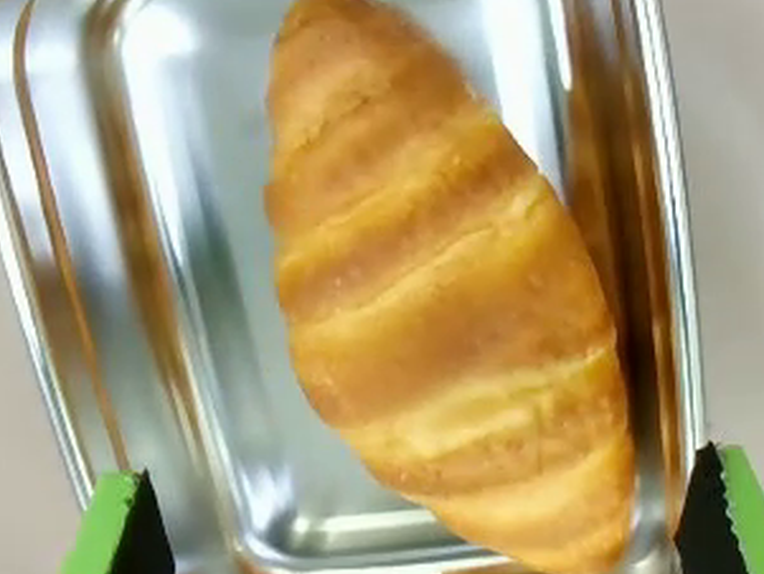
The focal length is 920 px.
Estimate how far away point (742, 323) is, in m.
0.213
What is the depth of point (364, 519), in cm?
24.1
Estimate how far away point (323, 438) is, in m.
0.236
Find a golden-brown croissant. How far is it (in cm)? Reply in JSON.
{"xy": [440, 285], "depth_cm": 17.4}
